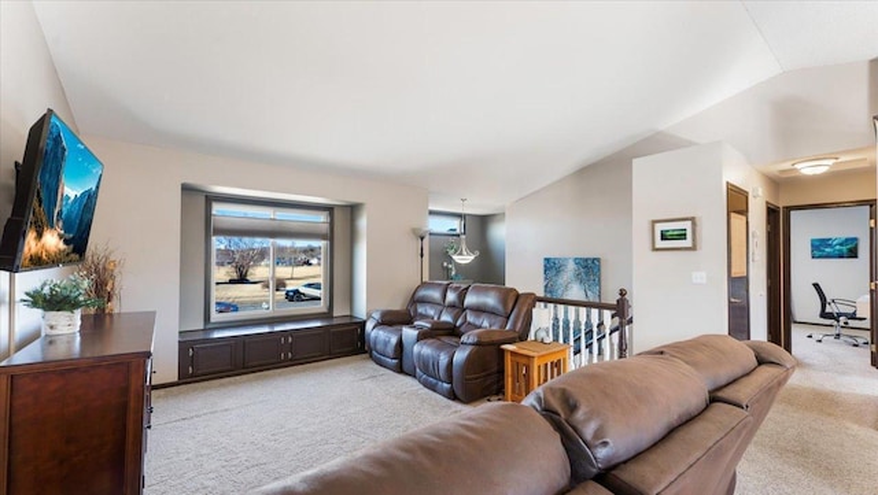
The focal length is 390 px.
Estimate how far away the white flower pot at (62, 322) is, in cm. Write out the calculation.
Opposite edges: (42, 324), (81, 321)
Physical size ≈ 20.1 cm
Apparent size = √((81 − 42)² + (324 − 321)²) = 39 px
Depth = focal length × physical size ÷ apparent size = 390 × 20.1 ÷ 39 = 201.0 cm
